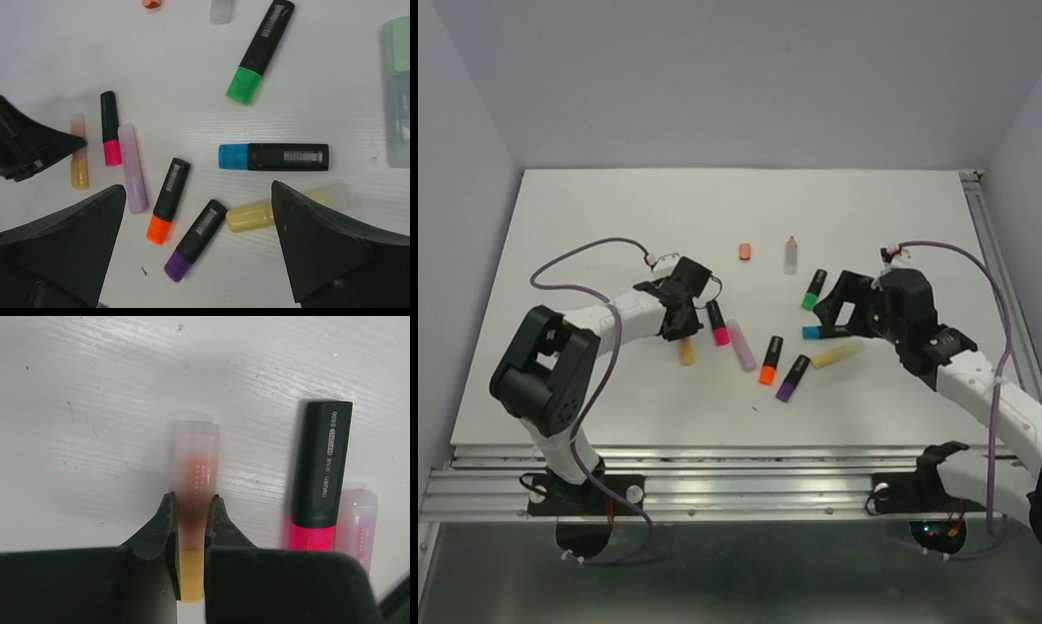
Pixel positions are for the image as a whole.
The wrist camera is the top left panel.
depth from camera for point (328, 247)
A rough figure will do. 3 inches.
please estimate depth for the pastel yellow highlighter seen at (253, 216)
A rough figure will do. 10 inches.
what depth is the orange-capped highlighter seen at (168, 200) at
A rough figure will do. 12 inches.
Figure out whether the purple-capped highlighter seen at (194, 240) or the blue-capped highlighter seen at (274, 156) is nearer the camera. The blue-capped highlighter.
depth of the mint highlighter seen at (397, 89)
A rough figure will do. 8 inches.
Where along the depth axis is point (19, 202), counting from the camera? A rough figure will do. 19 inches.
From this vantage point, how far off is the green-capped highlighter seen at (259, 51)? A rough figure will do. 10 inches.
